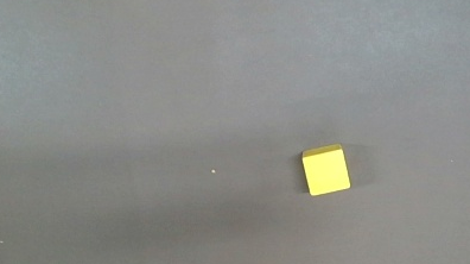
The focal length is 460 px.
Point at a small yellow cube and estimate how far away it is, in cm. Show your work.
Pixel: (325, 167)
Endpoints: (321, 148), (331, 192)
Apparent size = √((331 - 321)² + (192 - 148)²) = 45 px
Real size ≈ 5.5 cm
Distance = focal length × real size / apparent size = 460 × 5.5 / 45 = 56.2 cm
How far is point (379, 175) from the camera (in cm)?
59.8
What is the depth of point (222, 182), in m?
0.608
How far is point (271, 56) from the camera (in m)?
0.582
